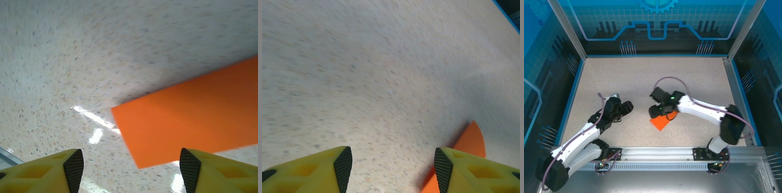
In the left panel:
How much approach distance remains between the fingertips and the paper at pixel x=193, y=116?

82 millimeters

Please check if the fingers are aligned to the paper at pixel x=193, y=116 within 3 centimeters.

no

